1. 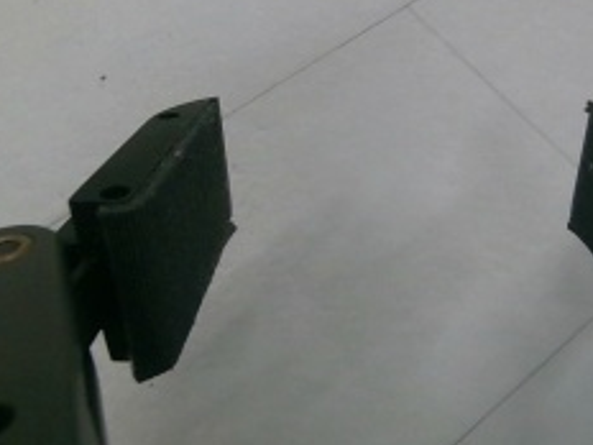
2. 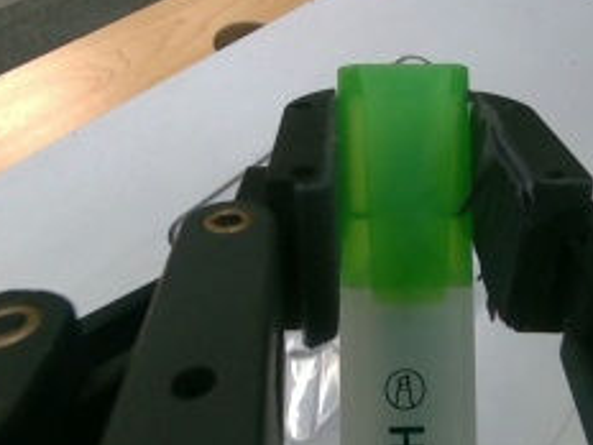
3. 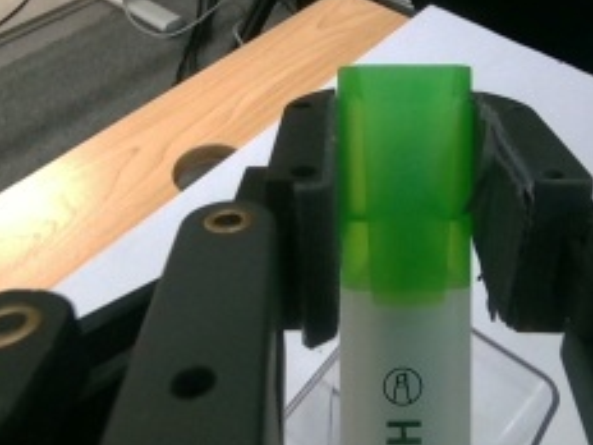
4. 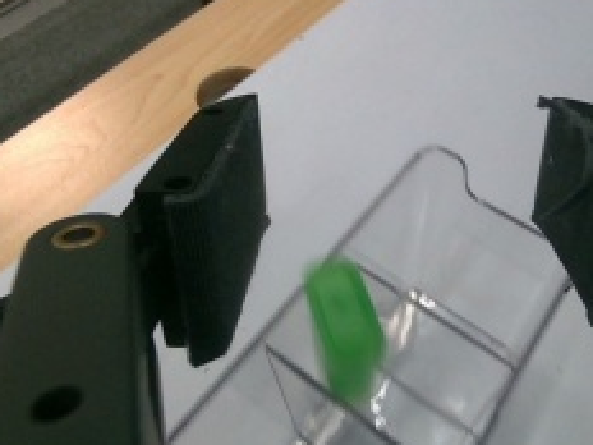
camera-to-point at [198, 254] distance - 8.4 cm
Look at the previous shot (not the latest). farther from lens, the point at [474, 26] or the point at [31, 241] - The point at [474, 26]
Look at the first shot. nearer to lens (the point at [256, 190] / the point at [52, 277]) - The point at [52, 277]
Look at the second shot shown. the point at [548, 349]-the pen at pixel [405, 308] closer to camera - The pen at pixel [405, 308]
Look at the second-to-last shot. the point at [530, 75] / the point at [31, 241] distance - 36.0 cm
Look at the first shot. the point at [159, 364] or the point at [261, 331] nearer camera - The point at [159, 364]
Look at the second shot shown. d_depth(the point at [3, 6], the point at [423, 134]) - 133.7 cm
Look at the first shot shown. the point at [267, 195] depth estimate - 13.3 cm
